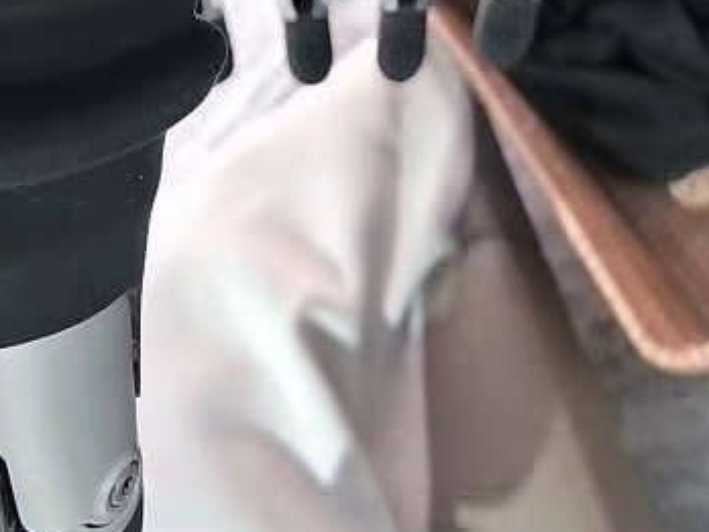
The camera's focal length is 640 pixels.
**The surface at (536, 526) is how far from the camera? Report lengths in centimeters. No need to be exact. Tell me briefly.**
It's roughly 36 cm from the lens.

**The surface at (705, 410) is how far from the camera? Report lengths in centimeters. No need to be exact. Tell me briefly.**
Approximately 51 cm.

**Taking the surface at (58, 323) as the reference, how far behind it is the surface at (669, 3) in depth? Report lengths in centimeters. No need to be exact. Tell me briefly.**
It's 27 cm deeper.

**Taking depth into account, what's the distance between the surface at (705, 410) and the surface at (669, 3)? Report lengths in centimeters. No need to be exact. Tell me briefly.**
They're about 32 cm apart.

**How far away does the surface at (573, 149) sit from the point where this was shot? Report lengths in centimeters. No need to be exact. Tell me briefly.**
That's 43 cm.

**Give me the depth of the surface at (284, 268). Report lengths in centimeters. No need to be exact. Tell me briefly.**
Its depth is about 37 cm.

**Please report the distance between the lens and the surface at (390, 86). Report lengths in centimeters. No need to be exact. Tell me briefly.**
Roughly 45 cm.

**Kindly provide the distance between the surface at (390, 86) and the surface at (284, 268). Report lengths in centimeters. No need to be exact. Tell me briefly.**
roughly 16 cm

